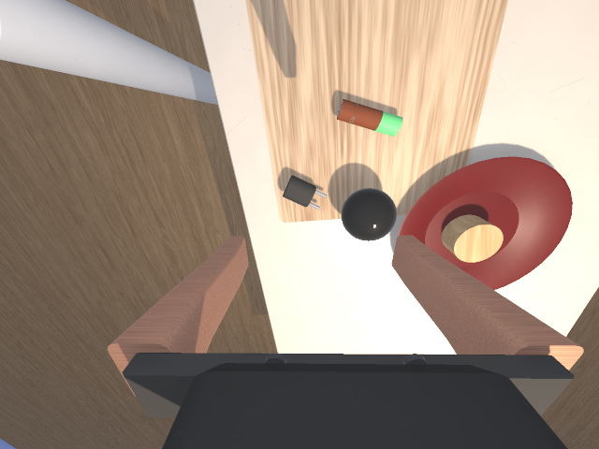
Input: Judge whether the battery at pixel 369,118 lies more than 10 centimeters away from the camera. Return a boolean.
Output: true
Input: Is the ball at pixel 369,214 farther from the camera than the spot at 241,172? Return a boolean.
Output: false
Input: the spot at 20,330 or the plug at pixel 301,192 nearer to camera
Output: the plug at pixel 301,192
